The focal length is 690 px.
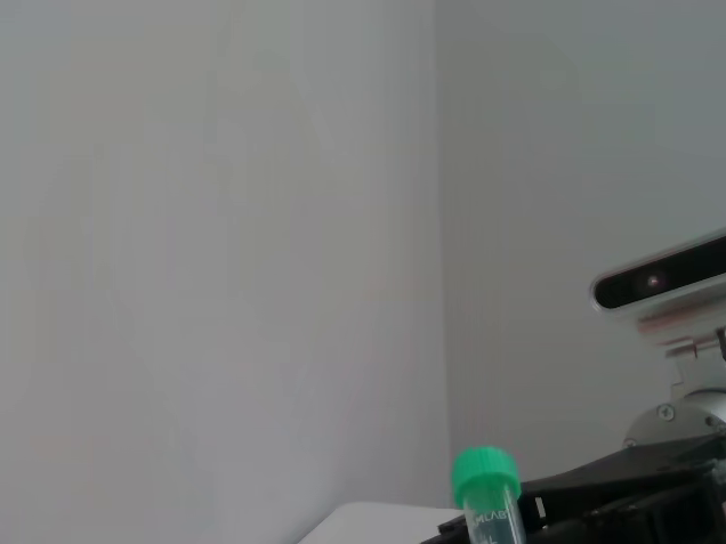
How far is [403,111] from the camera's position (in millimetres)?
923

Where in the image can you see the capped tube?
(491, 500)

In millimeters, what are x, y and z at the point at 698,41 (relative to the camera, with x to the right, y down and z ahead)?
(397, -274, 837)

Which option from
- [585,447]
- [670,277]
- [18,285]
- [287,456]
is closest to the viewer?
[670,277]

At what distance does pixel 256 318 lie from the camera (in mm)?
628

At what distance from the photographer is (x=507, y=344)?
962mm

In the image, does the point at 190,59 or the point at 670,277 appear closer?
the point at 670,277

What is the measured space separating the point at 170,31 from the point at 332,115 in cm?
24.6

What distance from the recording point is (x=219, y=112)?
593 mm

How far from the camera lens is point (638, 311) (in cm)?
22.2

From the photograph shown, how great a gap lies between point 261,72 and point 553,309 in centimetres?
50.6

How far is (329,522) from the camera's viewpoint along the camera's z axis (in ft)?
2.351

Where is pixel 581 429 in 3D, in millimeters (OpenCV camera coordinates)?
(288, 208, 925)

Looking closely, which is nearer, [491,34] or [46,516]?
[46,516]

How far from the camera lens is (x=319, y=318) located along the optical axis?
723mm

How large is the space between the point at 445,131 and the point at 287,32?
35.6 centimetres

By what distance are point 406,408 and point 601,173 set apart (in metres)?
0.390

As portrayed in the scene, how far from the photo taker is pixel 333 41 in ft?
2.514
